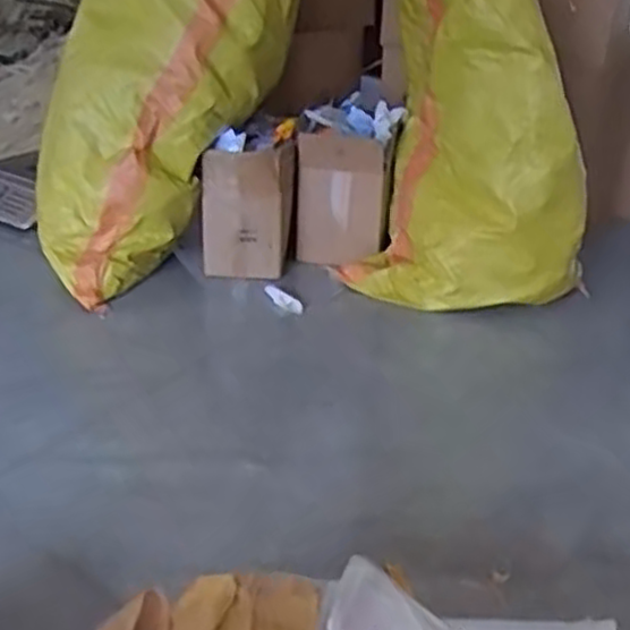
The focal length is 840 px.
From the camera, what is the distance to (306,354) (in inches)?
66.62

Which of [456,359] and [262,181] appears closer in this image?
[456,359]

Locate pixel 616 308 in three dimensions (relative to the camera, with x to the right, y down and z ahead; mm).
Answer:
(625, -14, 1760)

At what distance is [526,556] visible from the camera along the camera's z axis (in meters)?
1.183

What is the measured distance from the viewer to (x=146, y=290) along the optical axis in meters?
1.818

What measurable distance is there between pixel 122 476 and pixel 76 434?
0.427ft

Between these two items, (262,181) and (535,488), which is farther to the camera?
(262,181)

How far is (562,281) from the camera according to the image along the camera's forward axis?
5.754ft

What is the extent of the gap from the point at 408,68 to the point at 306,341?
24.87 inches

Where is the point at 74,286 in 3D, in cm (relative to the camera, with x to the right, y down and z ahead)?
(-51.1, -6.2, 176.2)

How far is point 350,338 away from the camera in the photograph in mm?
1712

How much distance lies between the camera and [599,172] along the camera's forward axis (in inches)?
81.11

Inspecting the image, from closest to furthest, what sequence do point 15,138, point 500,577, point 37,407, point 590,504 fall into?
1. point 500,577
2. point 590,504
3. point 37,407
4. point 15,138

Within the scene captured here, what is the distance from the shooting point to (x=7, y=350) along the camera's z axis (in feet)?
5.316

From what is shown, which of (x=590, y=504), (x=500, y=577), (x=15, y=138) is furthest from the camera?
(x=15, y=138)

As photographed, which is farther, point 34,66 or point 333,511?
point 34,66

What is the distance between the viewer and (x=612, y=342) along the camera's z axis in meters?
1.638

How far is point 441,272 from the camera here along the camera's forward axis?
68.08 inches

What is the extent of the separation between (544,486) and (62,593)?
0.715 meters

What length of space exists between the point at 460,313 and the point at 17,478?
0.953m

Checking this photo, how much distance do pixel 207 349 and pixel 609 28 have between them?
1081mm

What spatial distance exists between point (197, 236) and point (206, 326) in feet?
0.651

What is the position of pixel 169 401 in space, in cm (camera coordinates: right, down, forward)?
(-27.8, 16.5, 159.5)
